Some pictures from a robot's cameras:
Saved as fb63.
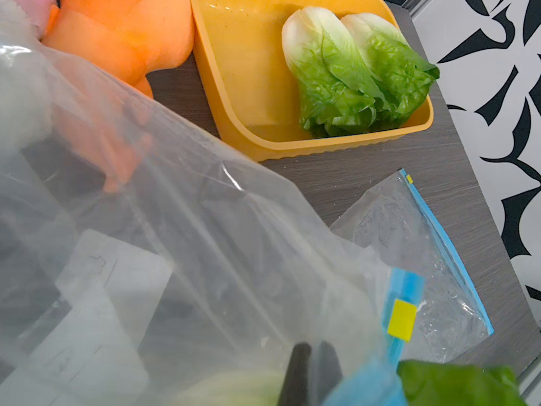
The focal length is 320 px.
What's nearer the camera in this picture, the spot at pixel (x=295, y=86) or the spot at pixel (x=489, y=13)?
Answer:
spot at pixel (x=295, y=86)
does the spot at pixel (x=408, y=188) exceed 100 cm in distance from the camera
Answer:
No
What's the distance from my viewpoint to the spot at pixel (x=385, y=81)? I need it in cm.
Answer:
41.8
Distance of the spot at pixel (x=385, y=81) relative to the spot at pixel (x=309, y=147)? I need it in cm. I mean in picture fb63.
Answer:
16.5
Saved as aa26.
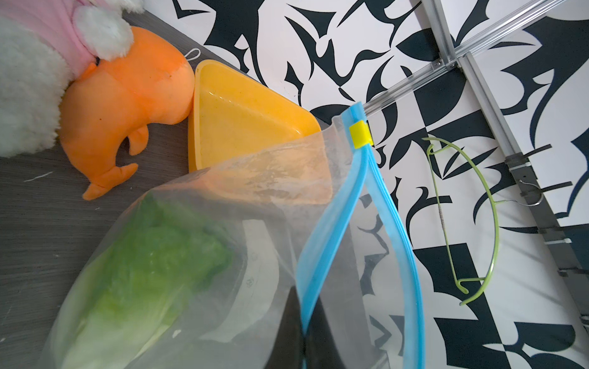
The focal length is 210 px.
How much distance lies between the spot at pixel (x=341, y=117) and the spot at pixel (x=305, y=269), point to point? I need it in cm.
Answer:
7.2
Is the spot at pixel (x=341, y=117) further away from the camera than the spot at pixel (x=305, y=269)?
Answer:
Yes
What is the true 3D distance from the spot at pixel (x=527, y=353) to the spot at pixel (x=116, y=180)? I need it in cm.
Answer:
81.7
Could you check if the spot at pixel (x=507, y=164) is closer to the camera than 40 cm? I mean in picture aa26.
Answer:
No
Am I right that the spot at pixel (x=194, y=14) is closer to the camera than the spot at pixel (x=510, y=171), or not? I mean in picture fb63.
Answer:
Yes
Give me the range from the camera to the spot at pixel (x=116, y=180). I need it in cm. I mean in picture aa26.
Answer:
27.8
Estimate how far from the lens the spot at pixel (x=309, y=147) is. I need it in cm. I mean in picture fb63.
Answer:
35.5
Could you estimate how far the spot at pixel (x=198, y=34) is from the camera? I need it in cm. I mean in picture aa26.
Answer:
45.4
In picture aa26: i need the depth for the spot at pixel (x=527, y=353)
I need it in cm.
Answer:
44.2
